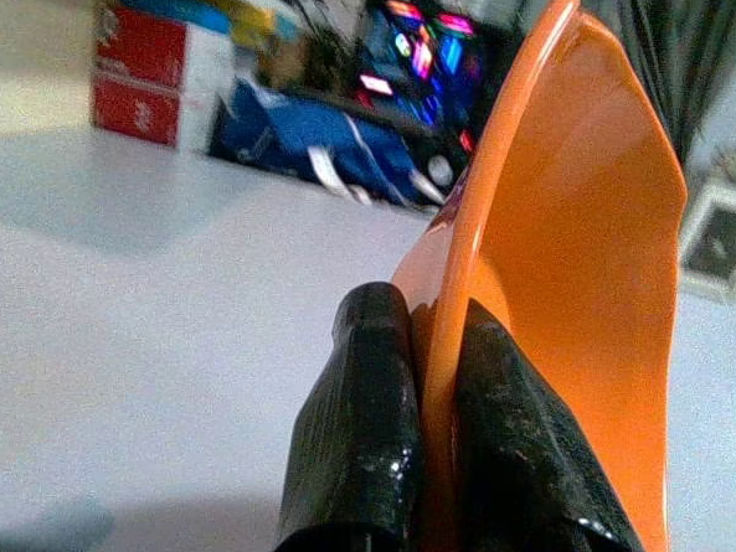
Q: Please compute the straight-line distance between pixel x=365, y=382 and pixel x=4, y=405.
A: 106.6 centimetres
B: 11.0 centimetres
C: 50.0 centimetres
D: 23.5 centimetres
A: D
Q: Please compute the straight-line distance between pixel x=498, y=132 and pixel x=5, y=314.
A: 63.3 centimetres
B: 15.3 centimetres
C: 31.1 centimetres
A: C
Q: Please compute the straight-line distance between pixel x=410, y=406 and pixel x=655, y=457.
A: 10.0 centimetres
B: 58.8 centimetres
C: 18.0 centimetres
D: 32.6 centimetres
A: C
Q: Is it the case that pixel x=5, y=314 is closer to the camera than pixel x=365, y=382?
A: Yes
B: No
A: B
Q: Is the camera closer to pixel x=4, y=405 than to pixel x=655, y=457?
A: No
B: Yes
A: A
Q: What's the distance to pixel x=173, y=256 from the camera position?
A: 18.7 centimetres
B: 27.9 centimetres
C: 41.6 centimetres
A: C
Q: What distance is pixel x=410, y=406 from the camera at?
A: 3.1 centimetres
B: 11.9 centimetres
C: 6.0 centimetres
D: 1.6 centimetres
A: C
